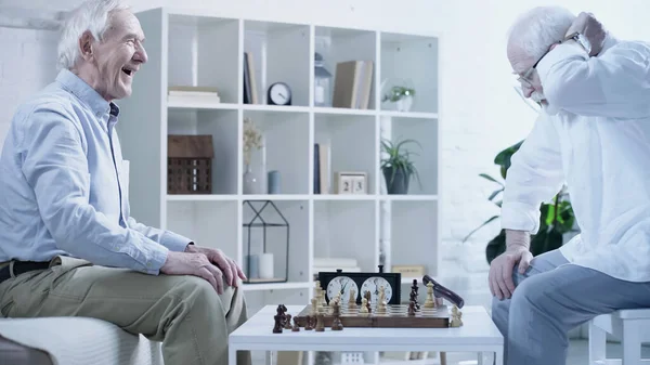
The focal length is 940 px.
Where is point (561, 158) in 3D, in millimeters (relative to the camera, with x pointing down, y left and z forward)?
(-71, -708, 2818)

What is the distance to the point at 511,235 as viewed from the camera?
9.28 feet

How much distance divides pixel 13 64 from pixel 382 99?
70.4 inches

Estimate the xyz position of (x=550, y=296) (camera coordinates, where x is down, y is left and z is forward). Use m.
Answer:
(0.28, -0.57, 2.36)

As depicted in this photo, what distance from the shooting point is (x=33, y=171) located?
7.60 feet

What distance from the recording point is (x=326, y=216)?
4.76 m

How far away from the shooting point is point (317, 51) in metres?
4.74

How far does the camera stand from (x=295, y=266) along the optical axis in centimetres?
437

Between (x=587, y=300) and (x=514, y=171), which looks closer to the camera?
(x=587, y=300)

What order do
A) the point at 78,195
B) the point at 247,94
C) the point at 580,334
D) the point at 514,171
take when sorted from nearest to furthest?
the point at 78,195, the point at 514,171, the point at 247,94, the point at 580,334

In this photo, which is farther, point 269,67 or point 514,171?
point 269,67

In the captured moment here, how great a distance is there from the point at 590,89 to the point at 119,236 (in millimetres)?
1242

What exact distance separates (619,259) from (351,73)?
2.28m

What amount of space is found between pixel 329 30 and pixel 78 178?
2.37 metres

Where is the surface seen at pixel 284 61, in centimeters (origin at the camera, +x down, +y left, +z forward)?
(-58, 19, 447)

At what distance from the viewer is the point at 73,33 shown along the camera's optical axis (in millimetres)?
2635

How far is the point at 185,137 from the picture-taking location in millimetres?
4102

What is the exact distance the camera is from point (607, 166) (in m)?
2.48

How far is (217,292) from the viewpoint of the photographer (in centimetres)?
245

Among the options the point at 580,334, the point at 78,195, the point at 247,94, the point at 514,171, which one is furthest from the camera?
the point at 580,334

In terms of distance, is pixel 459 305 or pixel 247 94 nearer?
pixel 459 305

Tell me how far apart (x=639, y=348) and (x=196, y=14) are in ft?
8.12

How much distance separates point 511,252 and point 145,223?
6.02 feet
